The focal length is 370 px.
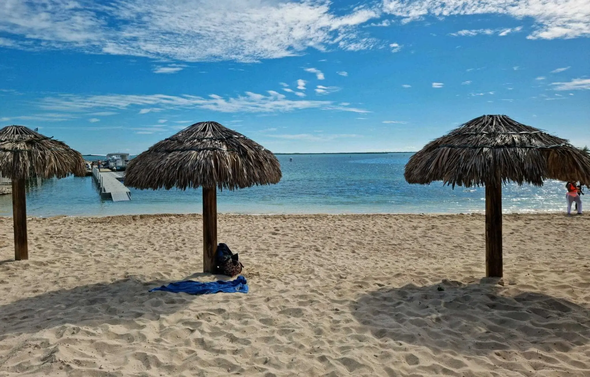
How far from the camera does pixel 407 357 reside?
3.18 meters

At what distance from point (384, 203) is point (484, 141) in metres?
15.5

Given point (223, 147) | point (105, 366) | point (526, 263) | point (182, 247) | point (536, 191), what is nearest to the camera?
point (105, 366)

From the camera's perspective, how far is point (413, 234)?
9039 millimetres

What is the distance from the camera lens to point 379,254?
7.18 m

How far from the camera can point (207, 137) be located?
505cm

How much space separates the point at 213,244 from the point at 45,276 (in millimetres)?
2579

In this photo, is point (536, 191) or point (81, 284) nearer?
point (81, 284)

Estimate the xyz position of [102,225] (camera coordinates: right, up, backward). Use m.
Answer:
(-5.28, -1.02, -10.04)

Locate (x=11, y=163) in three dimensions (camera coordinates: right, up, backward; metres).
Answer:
(-4.47, 0.40, -5.75)

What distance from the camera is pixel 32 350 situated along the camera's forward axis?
3197mm

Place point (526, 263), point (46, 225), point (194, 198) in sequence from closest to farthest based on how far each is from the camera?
1. point (526, 263)
2. point (46, 225)
3. point (194, 198)

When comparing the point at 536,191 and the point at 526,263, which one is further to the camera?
the point at 536,191

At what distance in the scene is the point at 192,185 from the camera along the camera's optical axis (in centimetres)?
469

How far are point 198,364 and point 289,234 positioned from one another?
6.00 meters

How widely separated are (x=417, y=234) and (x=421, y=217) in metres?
3.01

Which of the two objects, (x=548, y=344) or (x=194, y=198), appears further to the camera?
(x=194, y=198)

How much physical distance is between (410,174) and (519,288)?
199cm

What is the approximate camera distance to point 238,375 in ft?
9.66

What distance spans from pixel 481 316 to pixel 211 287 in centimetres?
323

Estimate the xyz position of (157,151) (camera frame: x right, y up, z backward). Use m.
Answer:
(-1.96, 0.53, -5.19)

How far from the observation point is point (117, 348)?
10.9ft

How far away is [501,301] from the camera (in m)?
4.27
